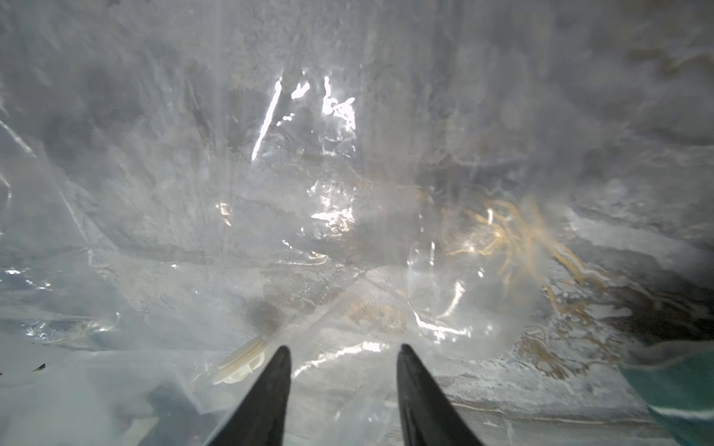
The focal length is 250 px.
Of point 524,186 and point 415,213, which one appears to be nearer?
point 524,186

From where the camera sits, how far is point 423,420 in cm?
6.7

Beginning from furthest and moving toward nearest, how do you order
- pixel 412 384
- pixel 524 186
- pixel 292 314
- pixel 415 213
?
pixel 292 314
pixel 415 213
pixel 524 186
pixel 412 384

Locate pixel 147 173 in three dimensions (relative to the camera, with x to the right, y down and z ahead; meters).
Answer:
(-0.162, -0.036, 0.199)

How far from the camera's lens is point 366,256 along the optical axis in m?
0.15

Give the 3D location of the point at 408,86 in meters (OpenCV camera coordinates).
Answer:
(0.026, -0.055, 0.109)

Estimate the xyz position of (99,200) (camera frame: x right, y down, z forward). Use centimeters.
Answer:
(-24.5, -1.8, 24.4)

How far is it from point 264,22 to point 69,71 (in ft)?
0.58

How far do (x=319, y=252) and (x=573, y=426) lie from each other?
18.3cm

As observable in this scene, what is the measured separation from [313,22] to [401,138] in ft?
0.21

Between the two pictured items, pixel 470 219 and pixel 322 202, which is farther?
pixel 322 202

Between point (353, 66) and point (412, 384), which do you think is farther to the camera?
point (353, 66)

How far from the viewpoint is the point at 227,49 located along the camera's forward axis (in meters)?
0.13

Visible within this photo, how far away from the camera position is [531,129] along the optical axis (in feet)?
0.33

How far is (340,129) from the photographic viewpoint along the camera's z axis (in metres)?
0.13

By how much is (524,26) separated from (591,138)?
0.05 meters

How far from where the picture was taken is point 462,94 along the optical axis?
104 millimetres

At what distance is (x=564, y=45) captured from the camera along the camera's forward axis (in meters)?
0.09

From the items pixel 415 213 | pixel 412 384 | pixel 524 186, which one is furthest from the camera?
pixel 415 213

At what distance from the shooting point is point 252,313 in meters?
0.23

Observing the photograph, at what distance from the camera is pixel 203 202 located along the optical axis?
0.19 metres

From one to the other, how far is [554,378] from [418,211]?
120mm

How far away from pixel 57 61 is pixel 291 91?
0.660ft
